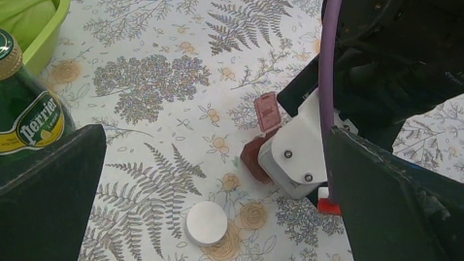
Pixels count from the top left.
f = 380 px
How far to the side of the end effector does the green Perrier bottle at pixel (20, 117) lie in cm? Use a full sentence.
I need to move sideways to line up with the green Perrier bottle at pixel (20, 117), and the move is 12.5 cm left.

Question for the scene: gripper goes 4 cm ahead in its facing direction — is the green Perrier bottle at pixel (20, 117) still beyond it? True or false?
true

Is the white cap at pixel (206, 219) to the gripper's left or to its right? Use a full sentence.
The lateral correction needed for the white cap at pixel (206, 219) is to the left.

After a 8 cm push forward along its pointing axis, is the end effector still shy of the white cap at pixel (206, 219)? True or false?
false

